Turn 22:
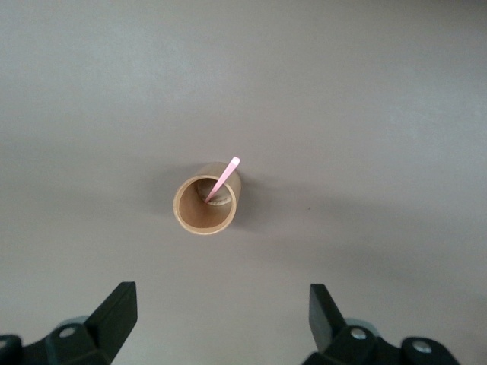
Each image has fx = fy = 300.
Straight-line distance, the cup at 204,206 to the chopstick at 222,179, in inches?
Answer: 4.9 inches or so.
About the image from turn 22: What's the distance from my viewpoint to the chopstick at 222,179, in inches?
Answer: Looks like 14.2 inches.
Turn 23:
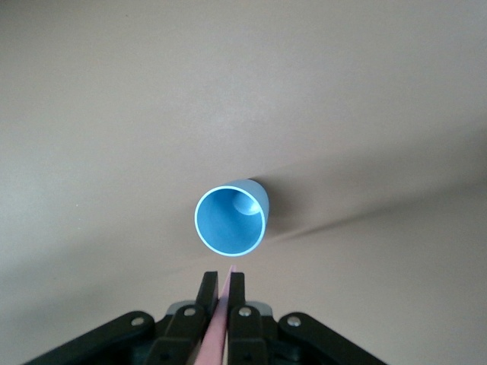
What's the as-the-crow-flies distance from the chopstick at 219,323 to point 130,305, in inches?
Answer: Roughly 17.3 inches.
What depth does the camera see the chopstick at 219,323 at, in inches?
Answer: 4.7 inches.
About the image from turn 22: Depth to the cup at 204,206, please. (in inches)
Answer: Roughly 18.6 inches.
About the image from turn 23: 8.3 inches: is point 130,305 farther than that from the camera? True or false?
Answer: true
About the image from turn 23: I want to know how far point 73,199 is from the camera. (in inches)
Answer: It's roughly 18.7 inches from the lens.
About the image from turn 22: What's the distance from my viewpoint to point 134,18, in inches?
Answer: I'd estimate 17.8 inches.
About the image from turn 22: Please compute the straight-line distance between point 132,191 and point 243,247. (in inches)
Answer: About 8.5 inches, straight-line.
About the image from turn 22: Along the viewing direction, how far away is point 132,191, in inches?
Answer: Somewhere near 20.0 inches.
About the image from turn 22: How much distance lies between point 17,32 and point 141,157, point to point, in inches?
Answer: Somewhere around 10.7 inches.
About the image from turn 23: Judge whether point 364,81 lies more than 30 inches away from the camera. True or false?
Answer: false
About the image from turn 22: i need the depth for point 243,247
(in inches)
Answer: Maybe 20.5 inches.
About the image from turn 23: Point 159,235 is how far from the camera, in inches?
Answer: Close to 17.8 inches.
